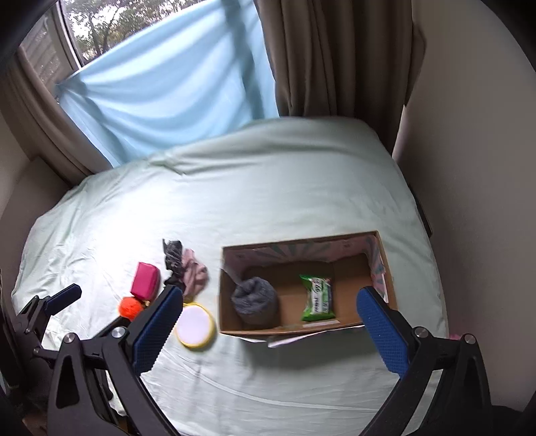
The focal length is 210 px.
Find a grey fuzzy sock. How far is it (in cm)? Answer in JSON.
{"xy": [254, 298], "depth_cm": 36.1}
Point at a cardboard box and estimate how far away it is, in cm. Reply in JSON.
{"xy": [354, 261], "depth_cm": 42.3}
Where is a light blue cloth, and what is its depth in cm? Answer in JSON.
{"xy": [194, 76], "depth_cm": 69.6}
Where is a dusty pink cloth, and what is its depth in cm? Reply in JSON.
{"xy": [196, 274], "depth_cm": 46.1}
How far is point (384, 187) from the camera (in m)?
0.51
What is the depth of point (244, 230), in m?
0.52
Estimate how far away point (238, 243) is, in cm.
50.6
